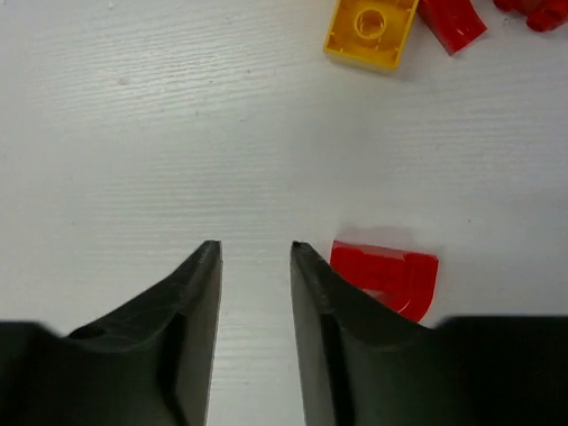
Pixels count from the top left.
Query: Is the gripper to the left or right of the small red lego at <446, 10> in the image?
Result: Left
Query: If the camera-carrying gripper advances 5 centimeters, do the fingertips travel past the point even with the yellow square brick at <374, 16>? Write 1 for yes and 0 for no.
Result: 0
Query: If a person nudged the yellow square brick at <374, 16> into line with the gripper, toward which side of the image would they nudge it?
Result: Left
